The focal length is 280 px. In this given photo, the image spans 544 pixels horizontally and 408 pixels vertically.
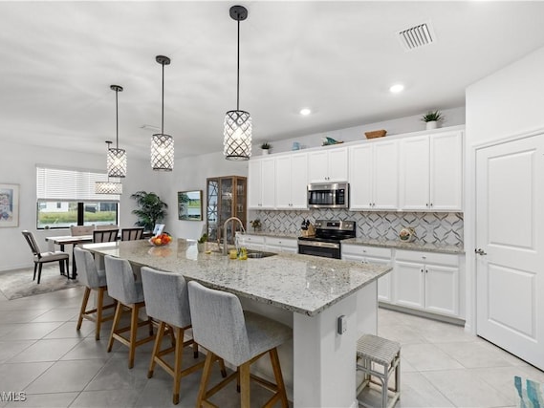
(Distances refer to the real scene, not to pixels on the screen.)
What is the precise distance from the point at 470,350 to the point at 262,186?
3860mm

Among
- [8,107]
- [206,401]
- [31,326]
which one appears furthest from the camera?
[8,107]

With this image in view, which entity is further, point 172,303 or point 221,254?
point 221,254

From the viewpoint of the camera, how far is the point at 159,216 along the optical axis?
26.0ft

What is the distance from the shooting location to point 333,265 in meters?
2.35

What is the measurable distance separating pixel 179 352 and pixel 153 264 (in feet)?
2.35

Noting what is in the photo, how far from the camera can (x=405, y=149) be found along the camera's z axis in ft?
12.7

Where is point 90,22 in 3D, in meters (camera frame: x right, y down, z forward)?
(-1.35, -1.35, 2.07)

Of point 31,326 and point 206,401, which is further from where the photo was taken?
point 31,326

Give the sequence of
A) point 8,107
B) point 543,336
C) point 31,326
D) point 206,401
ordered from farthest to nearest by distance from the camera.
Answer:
1. point 8,107
2. point 31,326
3. point 543,336
4. point 206,401

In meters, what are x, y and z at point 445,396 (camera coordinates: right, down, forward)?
(1.27, 1.41, 2.10)

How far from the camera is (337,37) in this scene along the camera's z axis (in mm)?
2286

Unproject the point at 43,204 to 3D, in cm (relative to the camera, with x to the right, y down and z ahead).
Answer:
(-520, 0, 630)

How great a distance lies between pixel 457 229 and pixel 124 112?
4.88 m

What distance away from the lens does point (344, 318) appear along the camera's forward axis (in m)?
1.64

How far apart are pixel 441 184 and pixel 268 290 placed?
120 inches

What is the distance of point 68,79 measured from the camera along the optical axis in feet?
9.83

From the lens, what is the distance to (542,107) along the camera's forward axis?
246 centimetres

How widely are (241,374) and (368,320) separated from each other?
3.75ft

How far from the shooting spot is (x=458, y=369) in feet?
8.03

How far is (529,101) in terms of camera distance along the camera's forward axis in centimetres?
258

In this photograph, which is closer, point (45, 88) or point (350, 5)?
point (350, 5)

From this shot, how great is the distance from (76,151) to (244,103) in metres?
5.29
